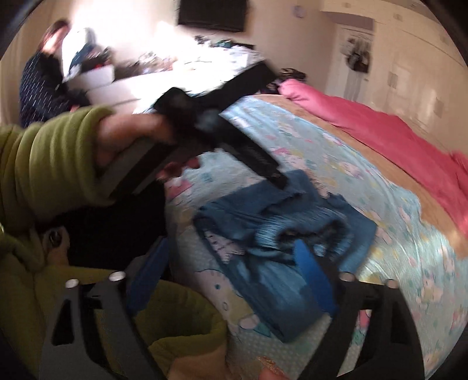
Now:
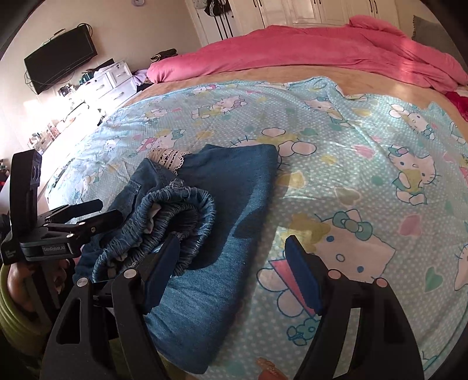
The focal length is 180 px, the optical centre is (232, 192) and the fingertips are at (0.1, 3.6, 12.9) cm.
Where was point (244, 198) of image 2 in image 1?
[356, 247]
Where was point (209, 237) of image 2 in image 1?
[339, 257]
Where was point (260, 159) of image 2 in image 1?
[369, 229]
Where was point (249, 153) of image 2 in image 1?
[365, 221]
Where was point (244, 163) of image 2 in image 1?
[361, 226]
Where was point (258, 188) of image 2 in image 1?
[364, 246]
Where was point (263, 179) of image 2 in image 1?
[368, 242]
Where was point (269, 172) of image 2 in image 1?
[371, 240]
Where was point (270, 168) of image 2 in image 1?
[371, 238]
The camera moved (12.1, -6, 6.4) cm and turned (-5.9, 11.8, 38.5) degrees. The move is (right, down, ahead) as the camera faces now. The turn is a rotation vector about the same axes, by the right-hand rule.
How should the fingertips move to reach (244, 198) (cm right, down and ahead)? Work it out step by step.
In image 1: (356, 247)
Lens distortion: too large to triangulate
Estimated depth ≈ 16.6 cm
Right of the camera = (x − centre x) × depth ÷ focal length = (244 − 232) × 16.6 ÷ 180 = 1.1 cm
Down from the camera = (y − centre y) × depth ÷ focal length = (198 − 192) × 16.6 ÷ 180 = 0.6 cm
From the fingertips = (right, down, depth) − fingertips = (1.1, 0.6, 16.6) − (0.1, 3.6, 12.9) = (1.0, -3.0, 3.7) cm
Between the fingers? no
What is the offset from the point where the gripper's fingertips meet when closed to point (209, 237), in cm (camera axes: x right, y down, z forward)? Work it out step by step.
In image 1: (339, 257)
Lens distortion: too large to triangulate
Estimated depth ≈ 15.1 cm
Right of the camera = (x − centre x) × depth ÷ focal length = (209 − 232) × 15.1 ÷ 180 = -1.9 cm
Down from the camera = (y − centre y) × depth ÷ focal length = (237 − 192) × 15.1 ÷ 180 = 3.8 cm
From the fingertips = (right, down, depth) − fingertips = (-1.9, 3.8, 15.1) − (0.1, 3.6, 12.9) = (-2.0, 0.2, 2.2) cm
Between the fingers? no
